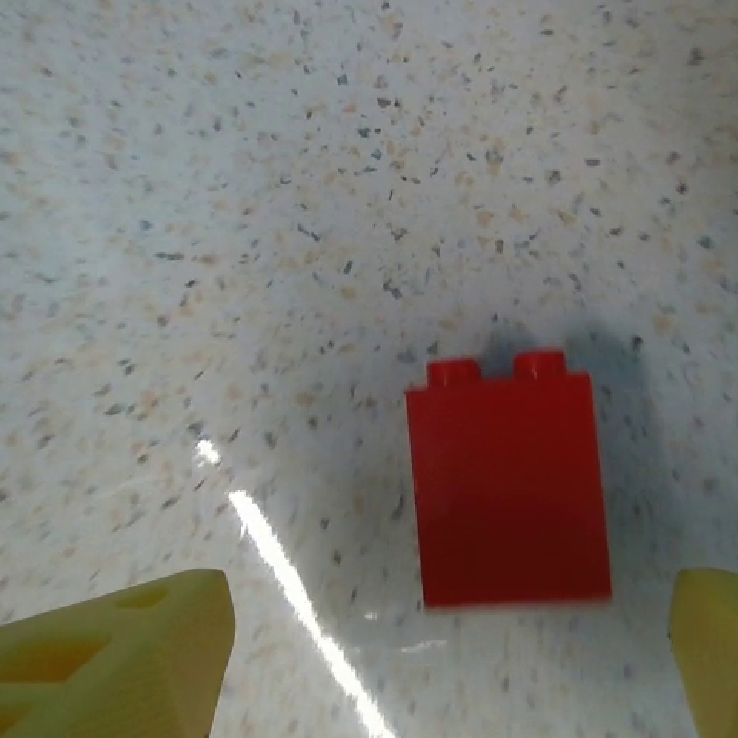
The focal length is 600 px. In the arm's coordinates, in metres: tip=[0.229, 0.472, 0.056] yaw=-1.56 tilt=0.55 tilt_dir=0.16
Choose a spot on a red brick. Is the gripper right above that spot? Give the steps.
Red brick: pixel (511, 483)
Spot straight below the gripper: (454, 582)
Offset right in the image ~ 0.010 m
Offset up in the image ~ 0.017 m
Image right, in the arm's axes = (cos(yaw), sin(yaw)) = (cos(-1.56), sin(-1.56)) = (0.011, -1.000)
Image up, in the arm's axes = (-sin(yaw), cos(yaw)) = (1.000, 0.011)
Move = offset right * image right + offset up * image up = 0.010 * (0.011, -1.000) + 0.017 * (1.000, 0.011) = (0.017, -0.010) m
New position = tip + move = (0.229, 0.472) + (0.017, -0.010) = (0.246, 0.462) m
Distance to move = sqrt(0.017**2 + (-0.010)**2) = 0.01972 m
Lined up (within 0.02 m)? 0.01972 < 0.02, so yes
